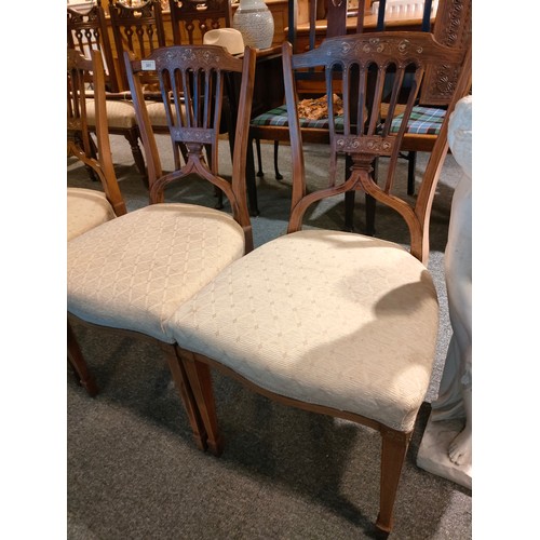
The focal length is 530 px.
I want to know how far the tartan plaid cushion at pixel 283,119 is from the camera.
196.9 centimetres.

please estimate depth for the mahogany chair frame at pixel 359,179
117.4 centimetres.

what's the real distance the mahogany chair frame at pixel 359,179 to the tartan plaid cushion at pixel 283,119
88.5 centimetres.

